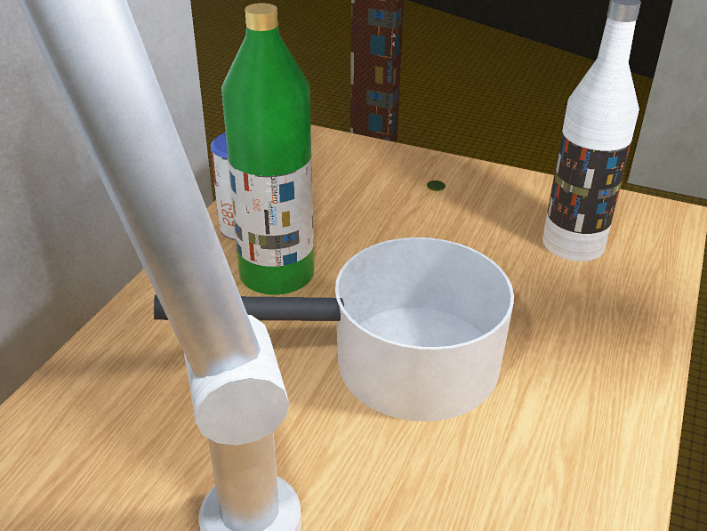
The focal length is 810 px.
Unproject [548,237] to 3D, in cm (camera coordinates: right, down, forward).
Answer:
(23.6, -3.3, 97.9)

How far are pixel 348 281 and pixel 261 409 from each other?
0.297 metres

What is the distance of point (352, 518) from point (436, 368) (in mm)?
148

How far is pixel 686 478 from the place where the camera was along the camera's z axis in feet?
5.422

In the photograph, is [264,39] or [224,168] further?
[224,168]

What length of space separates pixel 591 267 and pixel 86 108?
704 millimetres

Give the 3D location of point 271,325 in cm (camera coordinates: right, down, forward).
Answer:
(-8.8, 6.5, 86.9)

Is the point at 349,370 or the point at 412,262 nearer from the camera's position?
the point at 349,370

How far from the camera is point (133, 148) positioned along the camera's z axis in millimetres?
408

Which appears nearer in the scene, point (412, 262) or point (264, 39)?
point (264, 39)

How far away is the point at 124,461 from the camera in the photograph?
72.2 centimetres

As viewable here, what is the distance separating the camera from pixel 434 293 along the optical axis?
873 mm

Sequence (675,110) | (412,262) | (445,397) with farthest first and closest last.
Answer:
(675,110) > (412,262) > (445,397)

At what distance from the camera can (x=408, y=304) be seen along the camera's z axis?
88.6 cm

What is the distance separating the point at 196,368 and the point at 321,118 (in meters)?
2.476

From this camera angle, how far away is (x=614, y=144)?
87.3cm

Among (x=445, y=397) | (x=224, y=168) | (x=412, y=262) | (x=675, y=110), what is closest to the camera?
(x=445, y=397)

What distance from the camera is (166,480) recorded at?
70.5 centimetres

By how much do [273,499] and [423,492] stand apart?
0.482ft

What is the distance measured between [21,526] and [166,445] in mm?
136

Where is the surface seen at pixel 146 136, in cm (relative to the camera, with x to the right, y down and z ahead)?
(-10.5, -6.5, 40.9)

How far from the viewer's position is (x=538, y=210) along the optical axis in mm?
1056

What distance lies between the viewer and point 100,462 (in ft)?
2.361
